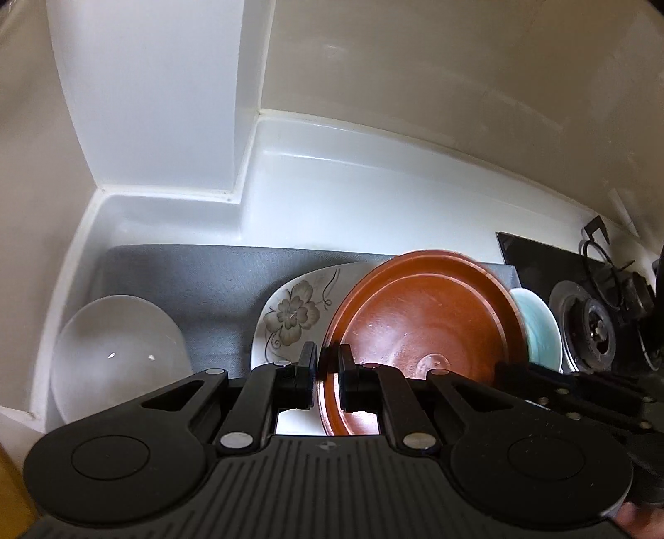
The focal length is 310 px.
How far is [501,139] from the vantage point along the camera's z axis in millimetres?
375

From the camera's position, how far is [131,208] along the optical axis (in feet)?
0.86

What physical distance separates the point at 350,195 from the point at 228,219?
0.16 m

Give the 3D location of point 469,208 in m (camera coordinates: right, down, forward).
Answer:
(0.216, -0.107, 0.436)

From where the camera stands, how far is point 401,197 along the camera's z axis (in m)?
0.41

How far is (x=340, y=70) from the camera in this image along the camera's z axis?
11.81 inches

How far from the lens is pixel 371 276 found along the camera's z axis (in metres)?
0.16

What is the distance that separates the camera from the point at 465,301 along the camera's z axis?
0.606ft

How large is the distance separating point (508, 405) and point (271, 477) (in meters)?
0.06

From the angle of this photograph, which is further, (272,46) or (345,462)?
(272,46)

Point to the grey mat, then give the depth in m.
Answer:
(199,274), 0.275 m

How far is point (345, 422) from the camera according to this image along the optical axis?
150 mm

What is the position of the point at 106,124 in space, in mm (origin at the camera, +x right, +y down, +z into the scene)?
(-181, -125, 180)

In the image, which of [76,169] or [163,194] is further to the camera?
[163,194]

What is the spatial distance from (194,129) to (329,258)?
18.2cm

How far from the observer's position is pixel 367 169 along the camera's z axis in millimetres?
415

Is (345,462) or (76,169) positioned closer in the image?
(345,462)

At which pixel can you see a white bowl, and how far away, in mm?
(116,353), 210 mm

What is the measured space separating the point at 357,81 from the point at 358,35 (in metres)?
0.06

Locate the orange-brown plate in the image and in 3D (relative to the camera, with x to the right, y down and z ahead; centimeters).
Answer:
[423, 328], at (5.7, 3.0, 18.0)
